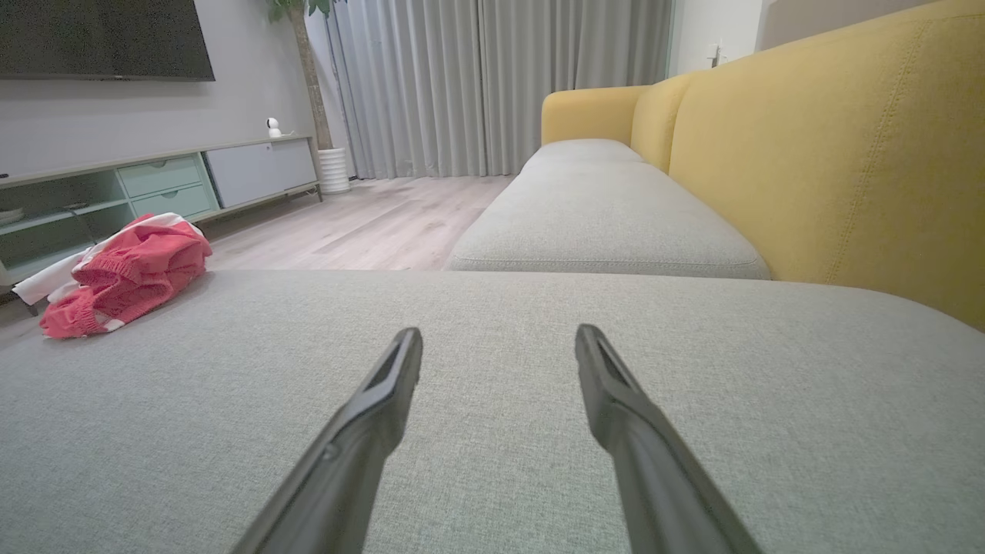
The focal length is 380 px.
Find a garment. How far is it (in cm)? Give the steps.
Location: (135, 270)
Endpoints: (99, 244), (142, 314)
Span in the image = sqrt((142 - 99)^2 + (314 - 244)^2) = 82 px
Actual span ≈ 9.4 cm
Depth = focal length * actual span / span in the image = 380 * 9.4 / 82 = 43.6 cm
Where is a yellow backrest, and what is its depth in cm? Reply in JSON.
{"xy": [829, 143], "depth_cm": 50.7}
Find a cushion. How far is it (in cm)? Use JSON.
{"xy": [812, 379], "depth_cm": 26.6}
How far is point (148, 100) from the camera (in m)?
2.08
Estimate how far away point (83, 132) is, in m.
1.79
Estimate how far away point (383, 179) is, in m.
3.98
